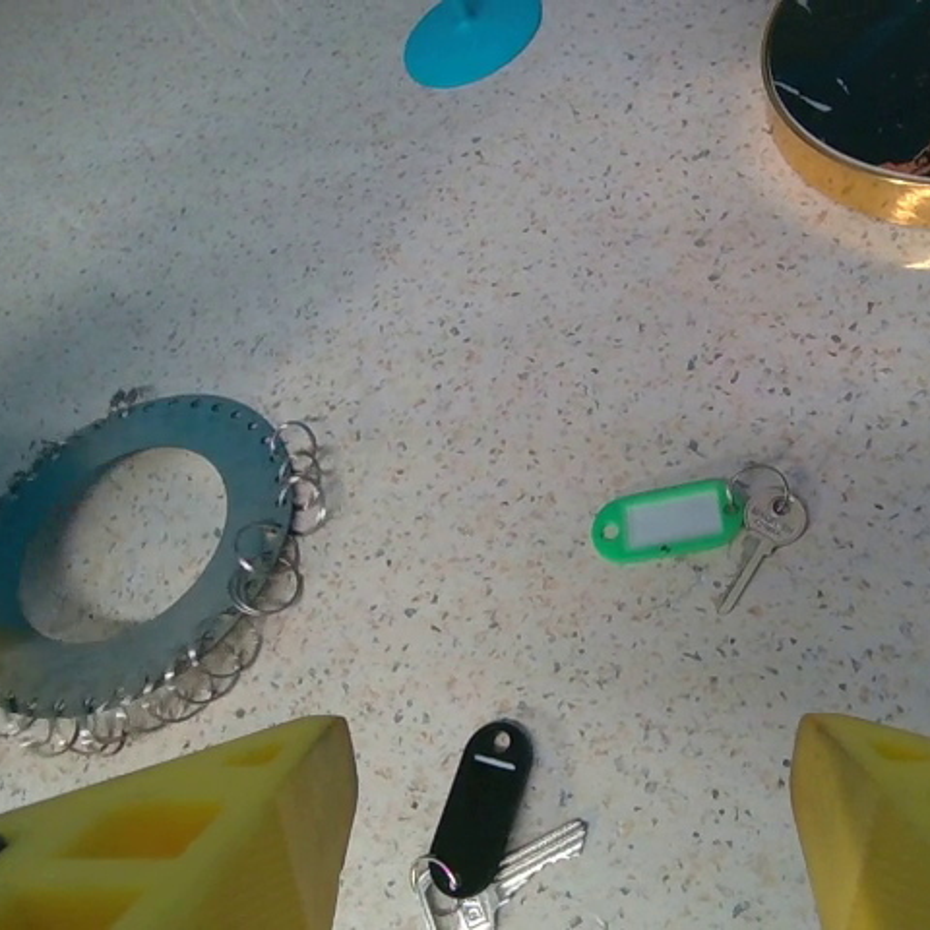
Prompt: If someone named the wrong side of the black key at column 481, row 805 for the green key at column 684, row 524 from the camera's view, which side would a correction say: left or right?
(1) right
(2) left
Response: 1

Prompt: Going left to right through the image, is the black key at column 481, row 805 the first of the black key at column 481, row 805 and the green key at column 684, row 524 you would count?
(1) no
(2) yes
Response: 2

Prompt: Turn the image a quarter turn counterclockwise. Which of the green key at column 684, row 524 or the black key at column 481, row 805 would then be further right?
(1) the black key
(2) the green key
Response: 1

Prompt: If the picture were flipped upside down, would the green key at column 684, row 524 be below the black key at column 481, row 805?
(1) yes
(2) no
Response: 1

